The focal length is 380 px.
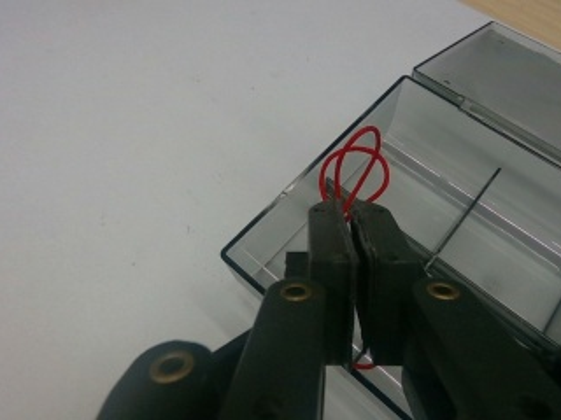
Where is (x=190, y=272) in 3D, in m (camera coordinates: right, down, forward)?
(-0.043, 0.030, 0.188)

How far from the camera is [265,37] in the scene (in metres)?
0.263

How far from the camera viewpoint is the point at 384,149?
21.1 cm

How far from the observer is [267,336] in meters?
0.061

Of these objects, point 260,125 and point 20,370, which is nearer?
point 20,370

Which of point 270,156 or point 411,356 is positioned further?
point 270,156

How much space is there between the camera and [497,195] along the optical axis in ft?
0.635

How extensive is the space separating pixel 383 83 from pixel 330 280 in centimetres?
19.4

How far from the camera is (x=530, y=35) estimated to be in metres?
0.251

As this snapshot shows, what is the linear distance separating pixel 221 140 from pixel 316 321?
175mm

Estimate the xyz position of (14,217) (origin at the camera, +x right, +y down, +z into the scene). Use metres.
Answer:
(-0.137, 0.004, 0.208)

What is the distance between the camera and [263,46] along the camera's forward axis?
0.258 m

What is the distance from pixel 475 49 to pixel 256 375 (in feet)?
0.857

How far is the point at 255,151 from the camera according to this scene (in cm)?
21.9

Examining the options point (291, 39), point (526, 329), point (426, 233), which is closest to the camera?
point (526, 329)

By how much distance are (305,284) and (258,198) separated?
13.3cm

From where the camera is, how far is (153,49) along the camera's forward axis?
26.2 centimetres
